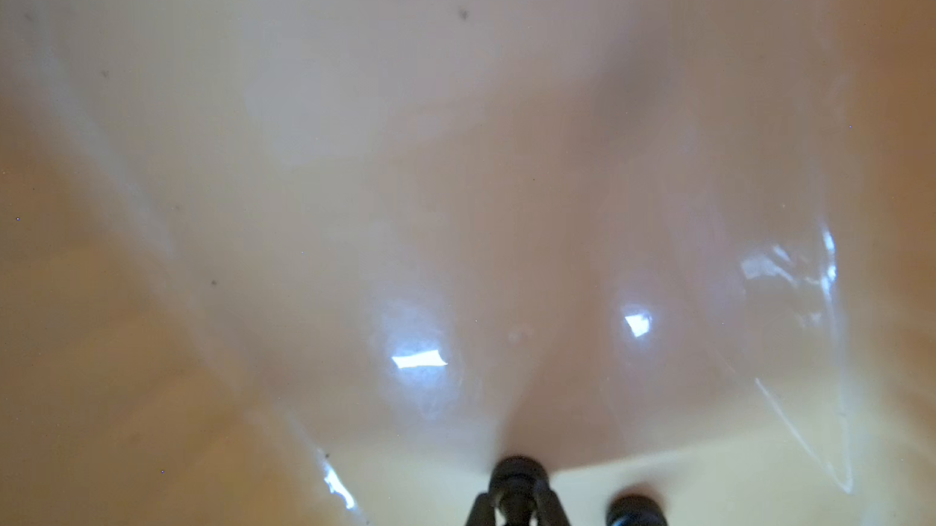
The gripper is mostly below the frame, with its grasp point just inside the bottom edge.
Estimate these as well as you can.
- teleop check: sideways distance from claw to the black pawn near <635, 521>, in mm? No need to be exact. Return JSON. Use signs: + is right.
- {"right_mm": 33}
